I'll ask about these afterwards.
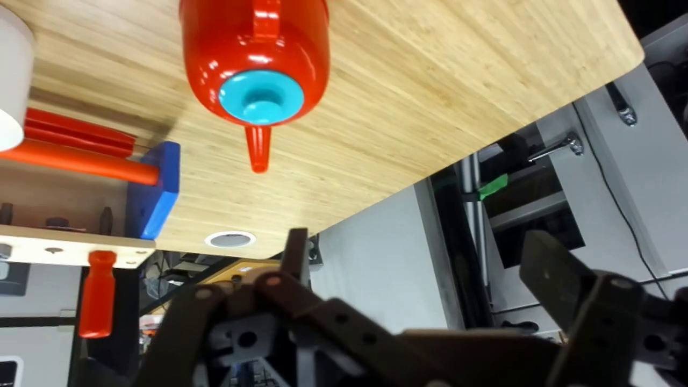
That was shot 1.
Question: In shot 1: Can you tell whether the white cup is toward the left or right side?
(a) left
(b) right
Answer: a

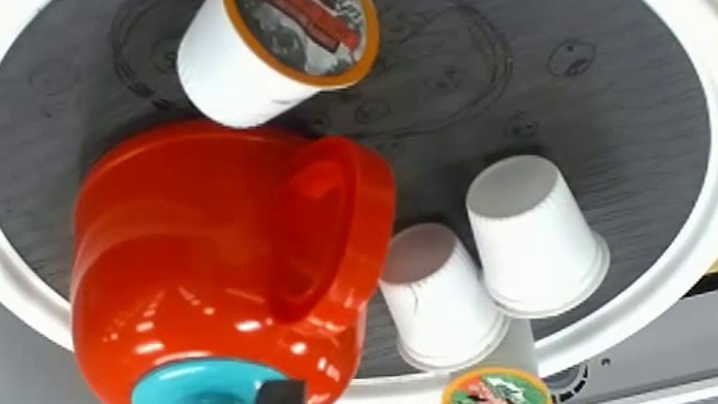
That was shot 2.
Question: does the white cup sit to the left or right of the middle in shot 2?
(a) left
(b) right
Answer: b

